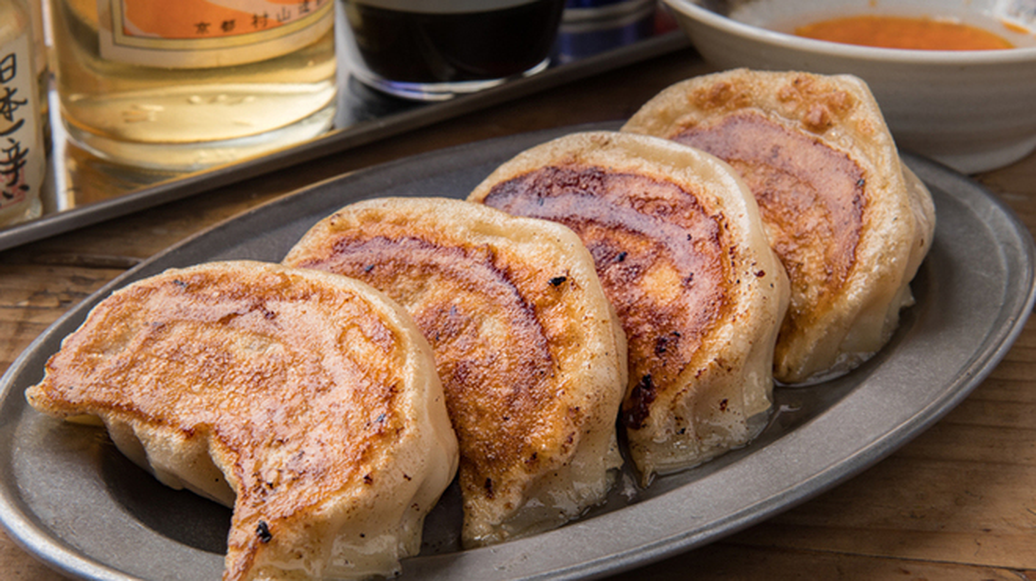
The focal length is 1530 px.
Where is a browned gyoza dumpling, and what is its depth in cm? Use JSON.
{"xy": [667, 283], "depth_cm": 33.3}
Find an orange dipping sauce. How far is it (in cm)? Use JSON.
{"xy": [903, 33], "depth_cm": 46.1}
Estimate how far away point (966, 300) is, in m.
0.352
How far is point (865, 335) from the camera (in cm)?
34.8
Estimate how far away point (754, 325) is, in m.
0.321
